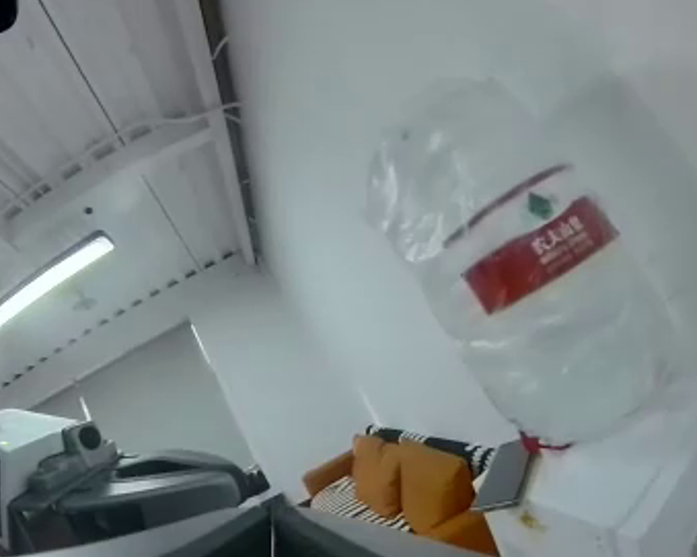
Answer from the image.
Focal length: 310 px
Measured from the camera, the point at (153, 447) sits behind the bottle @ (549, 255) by 2.28 meters.
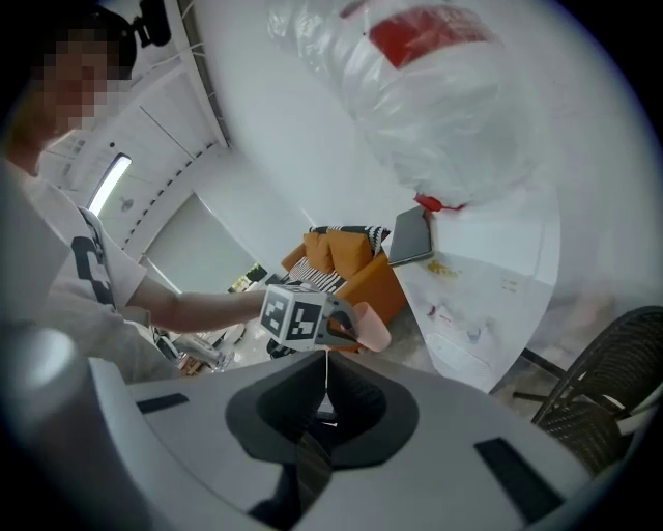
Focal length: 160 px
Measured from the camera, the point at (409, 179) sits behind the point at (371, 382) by 0.14 meters.
